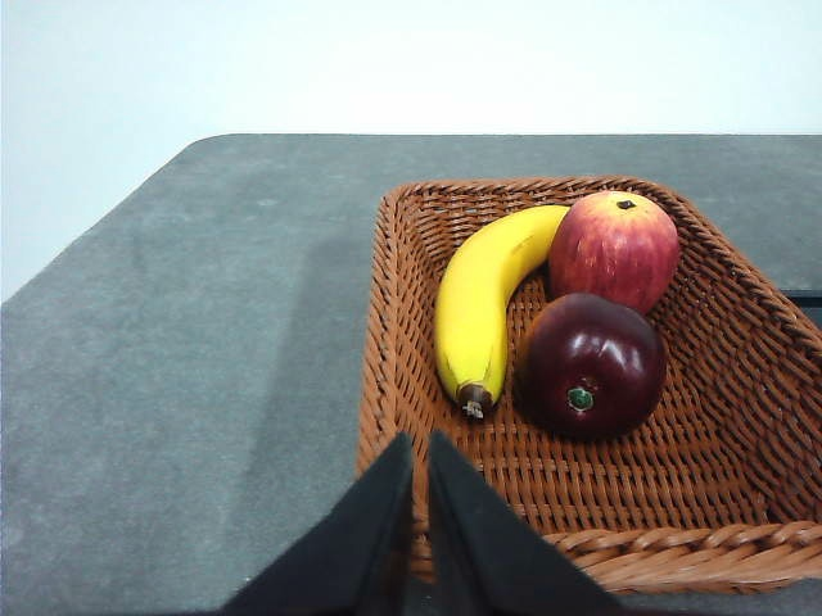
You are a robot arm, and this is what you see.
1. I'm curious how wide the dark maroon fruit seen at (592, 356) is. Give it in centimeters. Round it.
Just about 6 cm.
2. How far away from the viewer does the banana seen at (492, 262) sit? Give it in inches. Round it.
Estimated at 13 in.
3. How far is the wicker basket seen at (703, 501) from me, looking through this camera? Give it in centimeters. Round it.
Approximately 24 cm.
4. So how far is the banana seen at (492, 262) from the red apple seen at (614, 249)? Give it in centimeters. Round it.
Best guess: 7 cm.
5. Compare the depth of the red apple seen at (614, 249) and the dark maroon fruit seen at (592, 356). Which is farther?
It's the red apple.
